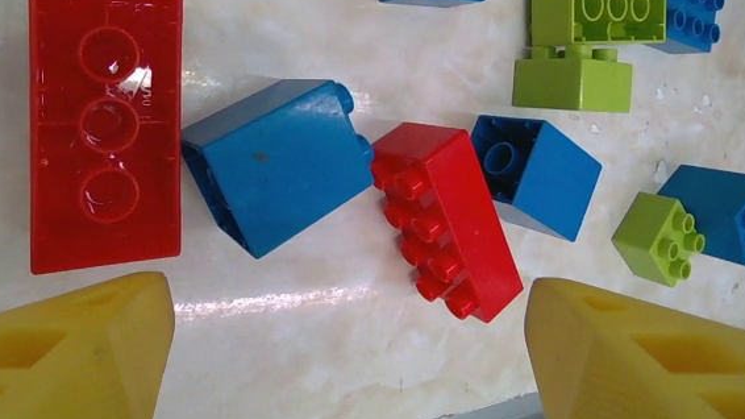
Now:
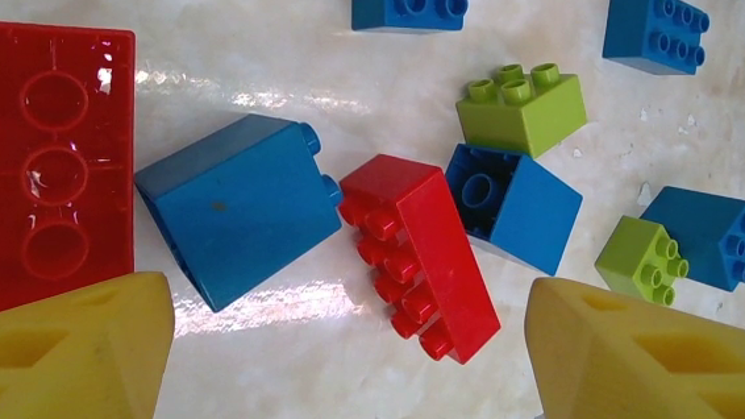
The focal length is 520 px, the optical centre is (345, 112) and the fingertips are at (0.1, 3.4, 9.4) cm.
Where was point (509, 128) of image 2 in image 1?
[530, 98]
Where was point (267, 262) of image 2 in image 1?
[305, 213]
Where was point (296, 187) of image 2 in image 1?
[332, 143]
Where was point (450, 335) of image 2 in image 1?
[476, 293]
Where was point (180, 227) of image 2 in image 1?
[225, 174]
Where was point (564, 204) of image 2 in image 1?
[583, 172]
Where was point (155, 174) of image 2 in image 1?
[200, 128]
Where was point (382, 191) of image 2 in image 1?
[411, 152]
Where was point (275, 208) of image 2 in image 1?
[313, 162]
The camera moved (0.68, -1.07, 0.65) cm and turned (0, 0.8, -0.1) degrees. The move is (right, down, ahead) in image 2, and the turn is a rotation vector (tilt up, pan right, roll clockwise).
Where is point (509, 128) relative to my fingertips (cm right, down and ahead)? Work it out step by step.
Match in image 1: (530, 98)
Lens distortion: small
With the camera's turn undone = (530, 98) rotated by (0, -0.8, 0.1) degrees = (522, 98)
Parallax in y = 98 - 128 = -30 px
Pixels from centre = 98 - 112 = -14 px
Depth = (focal length * move down - pixels from centre * move ahead) / parallax = (520 * (-1.07) - (-14) * 0.65) / (-30) = (-556.4 - (-9.1)) / (-30) = -547.3 / (-30) = 18.2 cm
Right of the camera = (x - centre x) * depth / focal length = (509 - 345) * 18.2 / 520 = 5.7 cm
Down from the camera = (y - centre y) * depth / focal length = (128 - 112) * 18.2 / 520 = 0.6 cm
Offset = (right, down, depth) - fingertips = (5.7, 0.6, 18.2) - (0.1, 3.4, 9.4) = (5.6, -2.8, 8.8) cm
Between the fingers? no
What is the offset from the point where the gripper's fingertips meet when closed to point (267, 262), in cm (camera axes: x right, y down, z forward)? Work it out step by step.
Match in image 1: (305, 213)
Lens distortion: small
With the camera's turn undone = (305, 213) rotated by (0, -0.8, 0.1) degrees = (298, 213)
Parallax in y = 213 - 262 = -49 px
Pixels from centre = 213 - 112 = 101 px
Depth = (focal length * move down - pixels from centre * move ahead) / parallax = (520 * (-1.07) - 101 * 0.65) / (-49) = (-556.4 - 65.65) / (-49) = -622.05 / (-49) = 12.7 cm
Right of the camera = (x - centre x) * depth / focal length = (267 - 345) * 12.7 / 520 = -1.9 cm
Down from the camera = (y - centre y) * depth / focal length = (262 - 112) * 12.7 / 520 = 3.7 cm
Offset = (right, down, depth) - fingertips = (-1.9, 3.7, 12.7) - (0.1, 3.4, 9.4) = (-2.0, 0.3, 3.3) cm
Between the fingers? no
